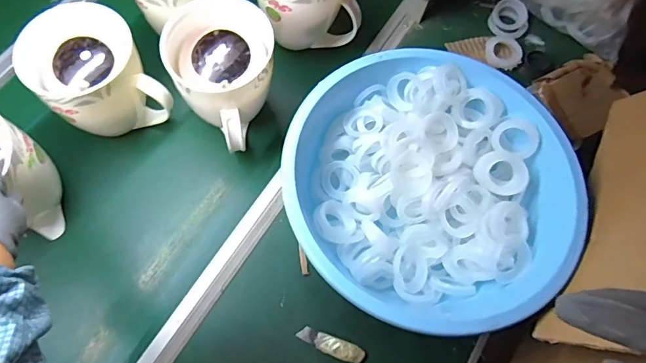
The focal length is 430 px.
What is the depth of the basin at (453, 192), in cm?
61.1
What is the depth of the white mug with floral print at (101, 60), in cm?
65.3
